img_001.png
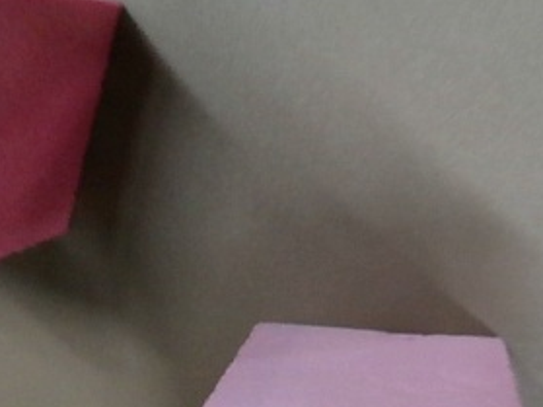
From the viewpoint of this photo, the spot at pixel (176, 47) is 18.9 centimetres away.
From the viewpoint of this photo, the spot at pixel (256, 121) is 18.8 centimetres away.
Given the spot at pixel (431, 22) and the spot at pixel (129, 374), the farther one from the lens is the spot at pixel (129, 374).
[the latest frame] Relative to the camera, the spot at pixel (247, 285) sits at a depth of 19.6 centimetres.
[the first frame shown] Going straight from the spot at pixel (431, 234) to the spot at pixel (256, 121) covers 5.1 centimetres.
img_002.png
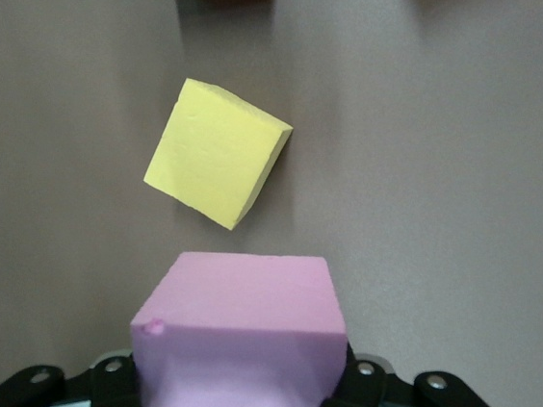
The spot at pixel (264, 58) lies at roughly 24.6 centimetres from the camera.
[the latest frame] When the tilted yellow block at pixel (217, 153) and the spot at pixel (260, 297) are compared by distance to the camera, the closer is the spot at pixel (260, 297).
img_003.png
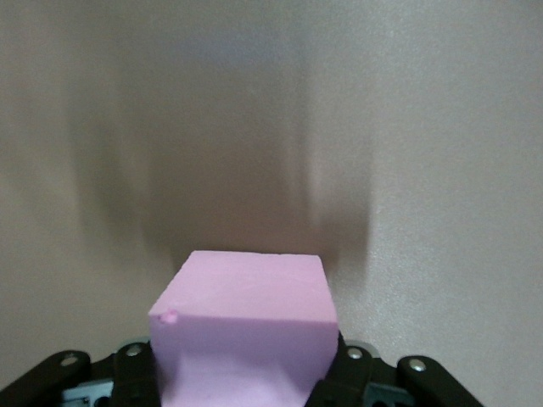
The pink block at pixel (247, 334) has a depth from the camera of 11.0 centimetres.
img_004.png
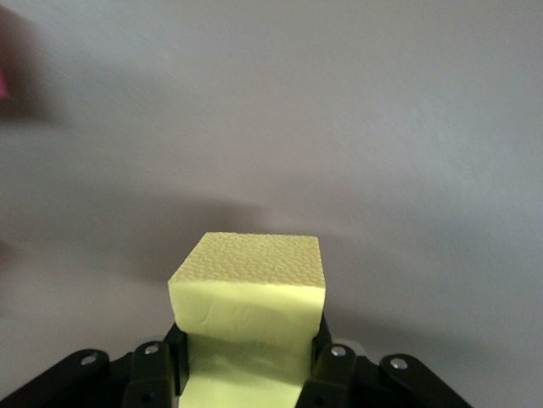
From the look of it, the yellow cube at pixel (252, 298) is 12.2 centimetres from the camera.
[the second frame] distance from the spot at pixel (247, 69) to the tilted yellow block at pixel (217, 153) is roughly 7.9 centimetres
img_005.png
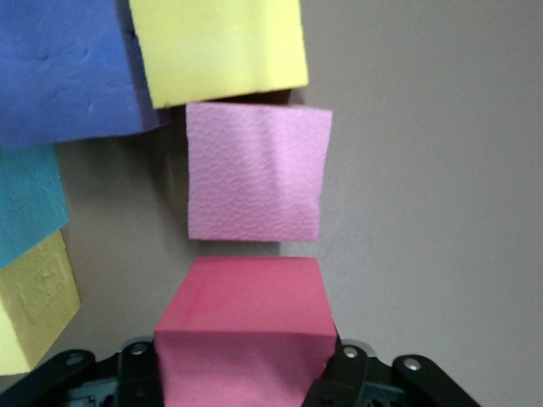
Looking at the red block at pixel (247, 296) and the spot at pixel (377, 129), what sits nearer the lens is the red block at pixel (247, 296).
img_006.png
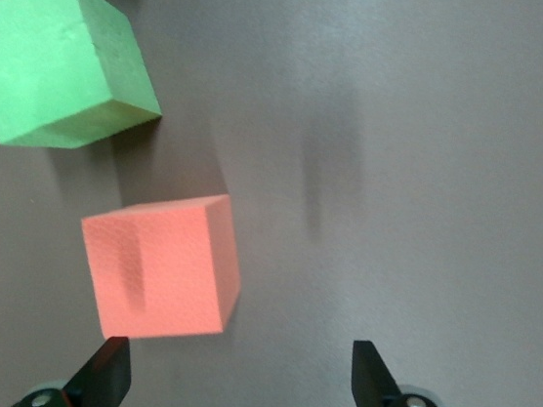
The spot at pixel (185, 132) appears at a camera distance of 22.6 centimetres.
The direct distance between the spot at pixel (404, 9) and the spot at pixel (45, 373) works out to 32.1 centimetres.
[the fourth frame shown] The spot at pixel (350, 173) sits 23.2 centimetres from the camera.
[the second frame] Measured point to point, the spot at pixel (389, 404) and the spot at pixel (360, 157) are 17.7 centimetres apart.
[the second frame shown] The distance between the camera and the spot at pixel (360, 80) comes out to 24.2 centimetres.
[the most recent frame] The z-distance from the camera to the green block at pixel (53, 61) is 16.7 centimetres.
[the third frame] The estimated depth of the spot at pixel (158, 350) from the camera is 11.2 centimetres.
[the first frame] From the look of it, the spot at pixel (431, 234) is 18.4 centimetres from the camera.
